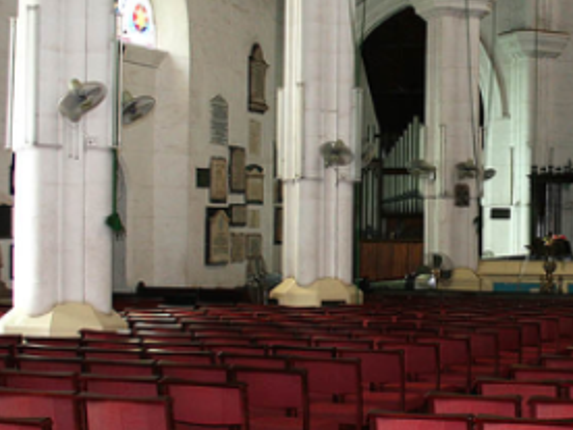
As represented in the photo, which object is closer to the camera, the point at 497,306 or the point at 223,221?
the point at 497,306

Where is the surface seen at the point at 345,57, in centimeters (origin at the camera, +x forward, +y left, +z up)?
(1500, -78, 204)

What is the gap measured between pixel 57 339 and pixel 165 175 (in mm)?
11295

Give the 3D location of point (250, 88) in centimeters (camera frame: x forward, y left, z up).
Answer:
(2222, 64, 239)

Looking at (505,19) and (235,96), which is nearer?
(235,96)

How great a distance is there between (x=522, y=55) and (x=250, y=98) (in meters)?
6.24

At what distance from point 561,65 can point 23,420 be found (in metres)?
22.0

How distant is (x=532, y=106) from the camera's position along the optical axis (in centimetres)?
2439

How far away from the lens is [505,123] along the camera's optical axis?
2580cm

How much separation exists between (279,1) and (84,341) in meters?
16.2

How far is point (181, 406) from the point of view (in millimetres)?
5732

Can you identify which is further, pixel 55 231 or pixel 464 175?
pixel 464 175

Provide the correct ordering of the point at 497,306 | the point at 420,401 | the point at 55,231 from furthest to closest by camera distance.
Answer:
the point at 497,306
the point at 55,231
the point at 420,401

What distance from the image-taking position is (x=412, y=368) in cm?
796

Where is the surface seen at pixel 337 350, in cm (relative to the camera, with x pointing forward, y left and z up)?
(758, -34, -88)

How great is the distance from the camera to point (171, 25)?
2017 cm

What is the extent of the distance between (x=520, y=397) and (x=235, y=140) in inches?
662

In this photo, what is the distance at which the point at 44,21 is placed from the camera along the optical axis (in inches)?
392

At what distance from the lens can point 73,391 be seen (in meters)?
5.58

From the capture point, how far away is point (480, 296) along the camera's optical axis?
15.7m

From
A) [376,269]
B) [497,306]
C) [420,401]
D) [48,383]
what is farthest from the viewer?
[376,269]

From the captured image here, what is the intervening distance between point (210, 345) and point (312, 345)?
717 mm

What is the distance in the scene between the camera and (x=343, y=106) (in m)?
14.9
